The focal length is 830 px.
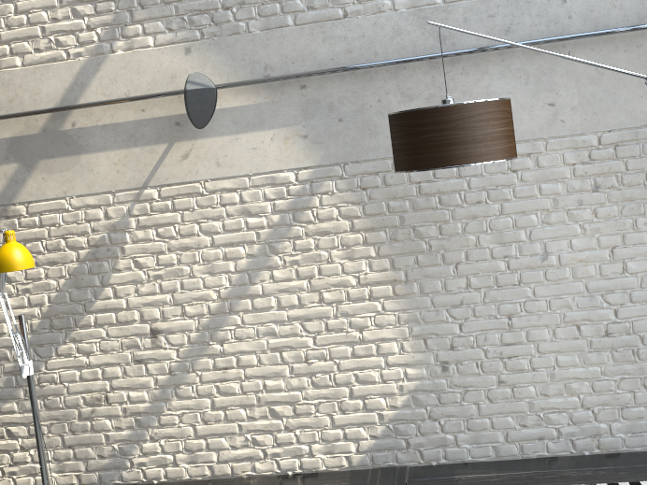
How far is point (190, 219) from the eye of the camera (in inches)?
186

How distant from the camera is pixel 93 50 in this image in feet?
15.4

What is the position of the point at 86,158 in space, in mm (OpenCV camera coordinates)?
(-1373, -487, 4762)

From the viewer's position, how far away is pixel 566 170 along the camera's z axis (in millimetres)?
4396

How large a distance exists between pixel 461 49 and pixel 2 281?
276cm

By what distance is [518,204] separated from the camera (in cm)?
445

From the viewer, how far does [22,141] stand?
481cm

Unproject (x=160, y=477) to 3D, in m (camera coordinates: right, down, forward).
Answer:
(-0.95, 1.37, 4.94)

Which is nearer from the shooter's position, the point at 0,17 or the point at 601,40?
the point at 601,40

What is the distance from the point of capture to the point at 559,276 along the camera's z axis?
4.47 m

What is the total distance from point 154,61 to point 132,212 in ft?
2.88

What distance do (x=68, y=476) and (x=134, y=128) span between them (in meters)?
2.11

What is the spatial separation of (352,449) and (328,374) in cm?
45

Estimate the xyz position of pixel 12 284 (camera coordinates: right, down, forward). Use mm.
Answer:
(-1843, 247, 4927)

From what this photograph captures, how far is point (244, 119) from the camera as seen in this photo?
4603mm

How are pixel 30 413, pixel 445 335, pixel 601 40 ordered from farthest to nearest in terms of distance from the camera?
pixel 30 413, pixel 445 335, pixel 601 40

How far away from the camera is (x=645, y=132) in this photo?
431cm

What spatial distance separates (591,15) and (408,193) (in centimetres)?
134

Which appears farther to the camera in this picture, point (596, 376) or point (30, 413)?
point (30, 413)

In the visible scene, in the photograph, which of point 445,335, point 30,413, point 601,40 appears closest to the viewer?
point 601,40

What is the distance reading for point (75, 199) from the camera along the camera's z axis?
189 inches

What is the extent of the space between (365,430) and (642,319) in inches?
63.9

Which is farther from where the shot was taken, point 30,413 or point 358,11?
point 30,413
